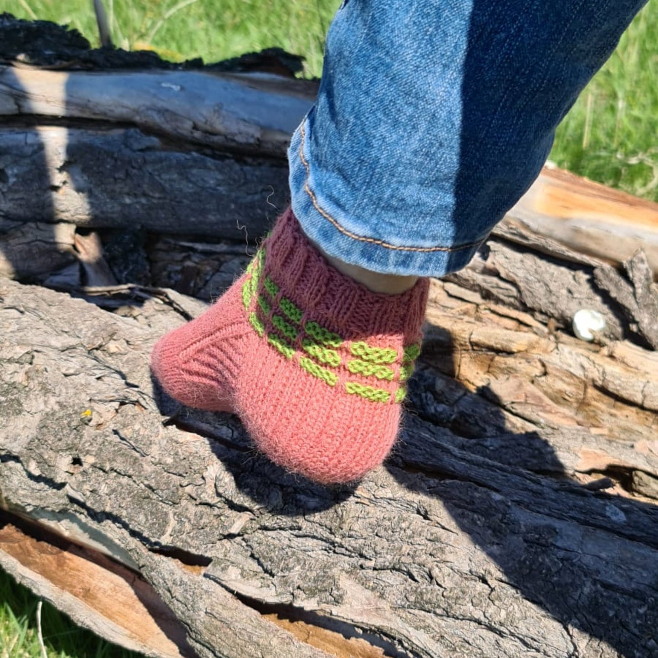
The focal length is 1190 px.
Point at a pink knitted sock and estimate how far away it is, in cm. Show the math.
Position in the image: (301, 360)
Endpoints: (195, 320), (404, 395)
Apparent size = √((404 − 195)² + (395 − 320)²) = 222 px
True size ≈ 12.2 cm
Depth = focal length × true size / apparent size = 1190 × 12.2 / 222 = 65.4 cm
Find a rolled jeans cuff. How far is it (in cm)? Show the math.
Position in the image: (347, 227)
Endpoints: (290, 180), (444, 274)
Apparent size = √((444 − 290)² + (274 − 180)²) = 180 px
True size ≈ 8.4 cm
Depth = focal length × true size / apparent size = 1190 × 8.4 / 180 = 55.5 cm
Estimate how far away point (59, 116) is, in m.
0.913
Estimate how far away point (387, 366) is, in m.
0.649
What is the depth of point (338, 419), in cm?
64.9
